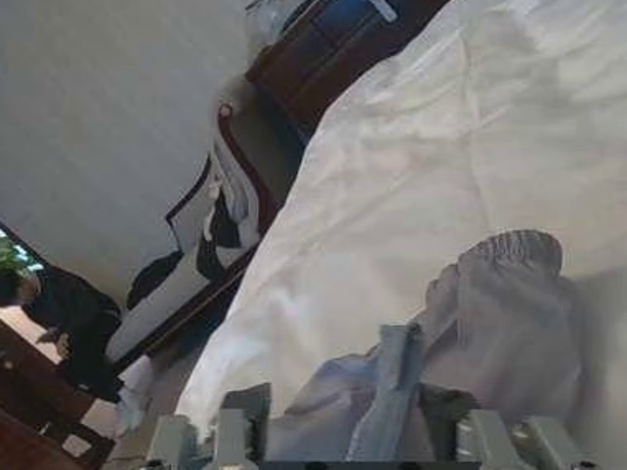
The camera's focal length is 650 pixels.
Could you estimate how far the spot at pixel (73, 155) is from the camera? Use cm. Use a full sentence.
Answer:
From the viewpoint of this photo, the spot at pixel (73, 155) is 399.1 centimetres away.
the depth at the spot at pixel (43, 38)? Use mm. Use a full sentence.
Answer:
Looking through the camera, the spot at pixel (43, 38) is about 3680 millimetres away.
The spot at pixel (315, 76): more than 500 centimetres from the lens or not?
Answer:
no
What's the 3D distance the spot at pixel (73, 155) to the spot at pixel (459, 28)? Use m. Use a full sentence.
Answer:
The spot at pixel (73, 155) and the spot at pixel (459, 28) are 3.372 metres apart.
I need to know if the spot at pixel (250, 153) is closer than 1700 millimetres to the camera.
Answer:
no
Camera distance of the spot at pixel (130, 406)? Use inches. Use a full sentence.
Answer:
The distance from the camera to the spot at pixel (130, 406) is 138.5 inches.
